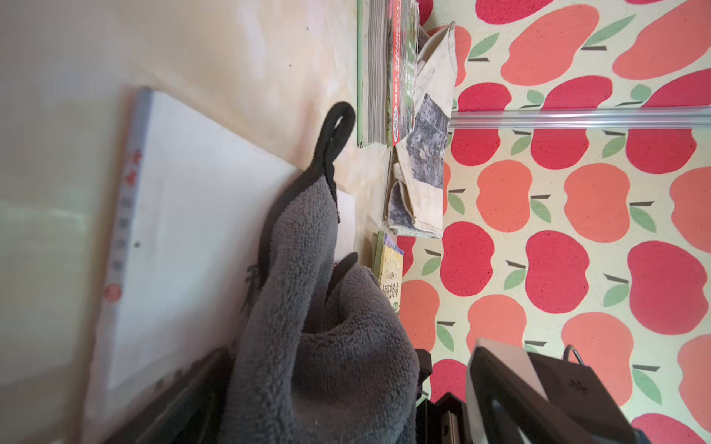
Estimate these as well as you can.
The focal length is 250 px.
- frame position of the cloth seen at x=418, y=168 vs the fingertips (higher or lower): higher
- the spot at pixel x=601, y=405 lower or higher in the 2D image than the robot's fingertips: lower
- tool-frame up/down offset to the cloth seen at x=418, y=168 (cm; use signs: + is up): -5
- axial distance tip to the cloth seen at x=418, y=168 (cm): 42
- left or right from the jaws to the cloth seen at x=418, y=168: right
